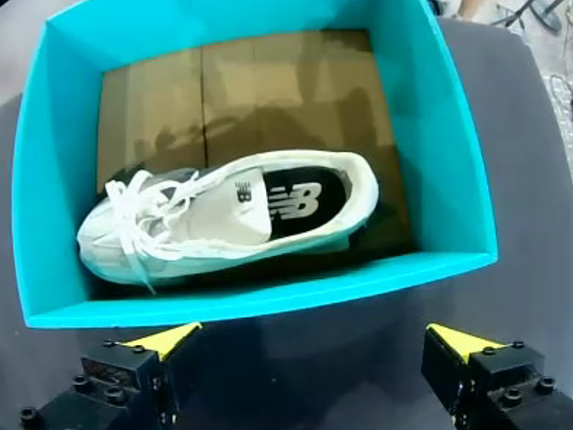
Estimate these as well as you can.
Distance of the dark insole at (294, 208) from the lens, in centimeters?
approx. 27.3 centimeters
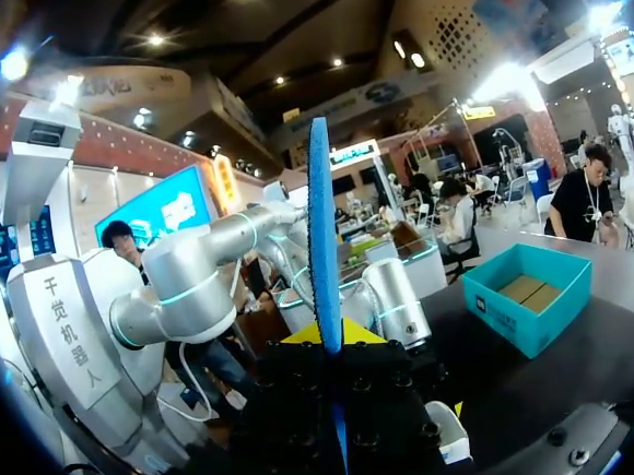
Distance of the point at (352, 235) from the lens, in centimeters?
approx. 306.3 centimeters
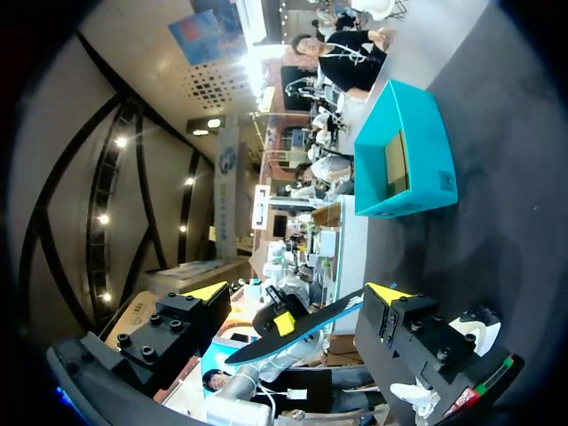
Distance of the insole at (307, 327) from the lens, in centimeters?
approx. 21.2 centimeters
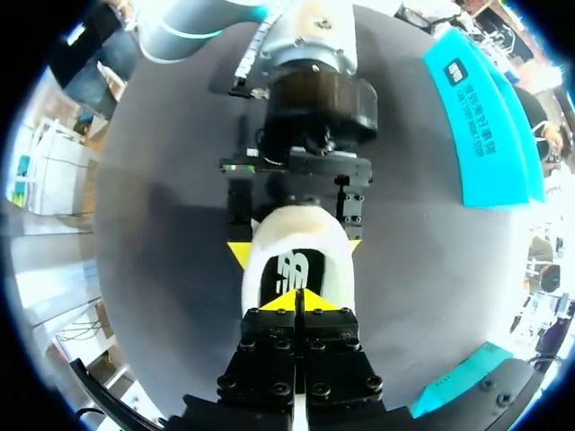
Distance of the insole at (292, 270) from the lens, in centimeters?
approx. 16.9 centimeters
